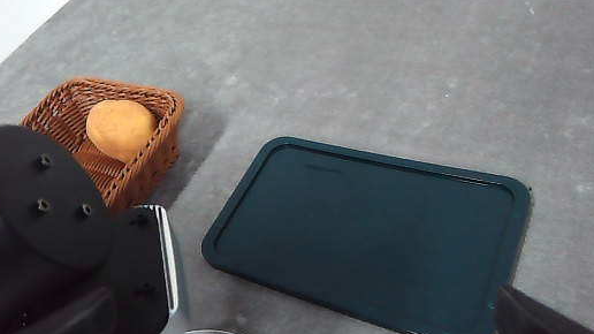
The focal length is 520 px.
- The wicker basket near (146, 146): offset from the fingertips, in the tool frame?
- The TCP reaches the wicker basket near (146, 146) after a tool-frame translation of 157 millimetres left, 86 millimetres down and 392 millimetres forward.
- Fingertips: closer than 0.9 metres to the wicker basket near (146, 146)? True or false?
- True.
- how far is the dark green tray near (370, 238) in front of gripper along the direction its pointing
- Around 302 millimetres to go.
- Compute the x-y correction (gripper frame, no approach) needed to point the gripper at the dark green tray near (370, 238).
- It's 58 millimetres right and 142 millimetres down in the gripper's frame.
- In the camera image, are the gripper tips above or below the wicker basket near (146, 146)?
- The gripper tips appear below the wicker basket near (146, 146) in the camera image.
